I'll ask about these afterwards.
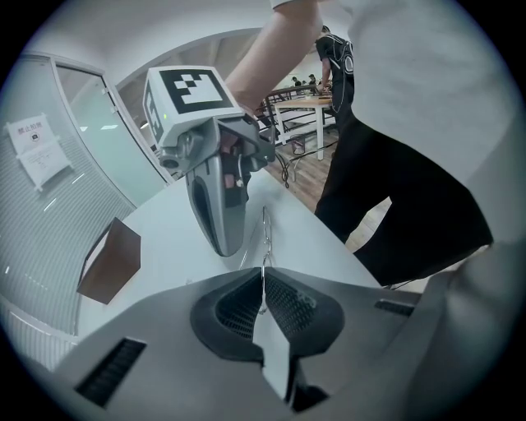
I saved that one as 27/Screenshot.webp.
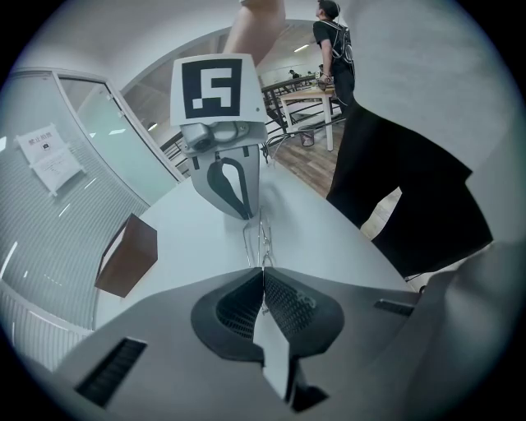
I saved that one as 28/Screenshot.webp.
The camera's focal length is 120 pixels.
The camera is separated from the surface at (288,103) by 236.2 centimeters.
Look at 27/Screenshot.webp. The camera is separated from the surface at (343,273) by 11.7 centimeters.
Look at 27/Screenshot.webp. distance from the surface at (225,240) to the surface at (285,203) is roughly 13.0 centimeters
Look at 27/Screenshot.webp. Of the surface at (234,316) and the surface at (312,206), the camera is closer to the surface at (234,316).
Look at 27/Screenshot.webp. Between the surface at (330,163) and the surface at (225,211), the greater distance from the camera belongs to the surface at (330,163).
